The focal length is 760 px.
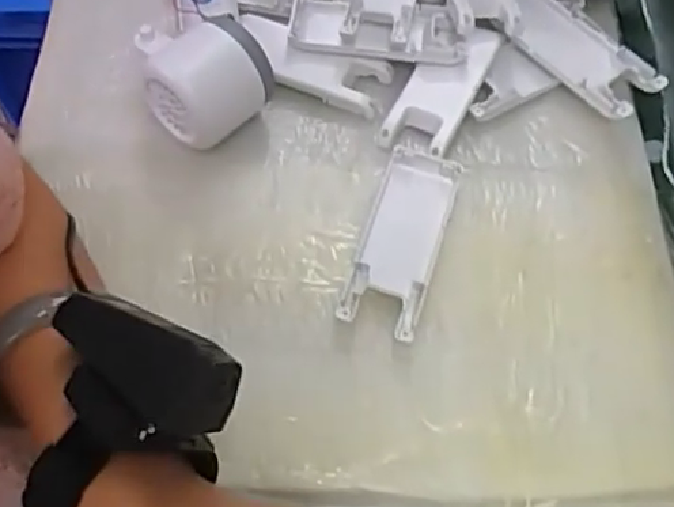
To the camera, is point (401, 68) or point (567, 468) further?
point (401, 68)

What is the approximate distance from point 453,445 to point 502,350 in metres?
0.05

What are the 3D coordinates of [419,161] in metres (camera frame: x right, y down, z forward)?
(0.044, -0.051, 0.417)

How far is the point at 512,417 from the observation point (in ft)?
1.22

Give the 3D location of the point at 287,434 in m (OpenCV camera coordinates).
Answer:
(-0.023, 0.082, 0.361)

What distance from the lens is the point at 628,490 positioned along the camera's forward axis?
1.194ft

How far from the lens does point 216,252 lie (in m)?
0.40

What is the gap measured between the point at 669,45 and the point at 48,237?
0.38 m

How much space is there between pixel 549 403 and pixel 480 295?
0.06m

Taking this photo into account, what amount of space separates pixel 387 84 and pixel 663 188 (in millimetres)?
164

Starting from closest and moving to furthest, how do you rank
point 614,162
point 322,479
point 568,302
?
1. point 322,479
2. point 568,302
3. point 614,162

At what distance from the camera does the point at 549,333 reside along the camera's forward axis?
38.9 cm

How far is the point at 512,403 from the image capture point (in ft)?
1.23

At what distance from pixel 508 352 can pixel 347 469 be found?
3.78 inches

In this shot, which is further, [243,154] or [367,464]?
[243,154]

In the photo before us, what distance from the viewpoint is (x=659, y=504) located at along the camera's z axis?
363mm

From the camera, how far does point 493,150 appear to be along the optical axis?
431 mm

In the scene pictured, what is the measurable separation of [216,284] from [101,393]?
0.13 m

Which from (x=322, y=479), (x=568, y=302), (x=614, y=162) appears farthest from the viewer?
(x=614, y=162)

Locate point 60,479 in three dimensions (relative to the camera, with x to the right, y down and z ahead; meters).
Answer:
(-0.097, 0.079, 0.270)

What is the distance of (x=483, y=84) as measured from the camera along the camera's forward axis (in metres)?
0.44

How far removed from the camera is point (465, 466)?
36.3cm

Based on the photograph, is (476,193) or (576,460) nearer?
(576,460)
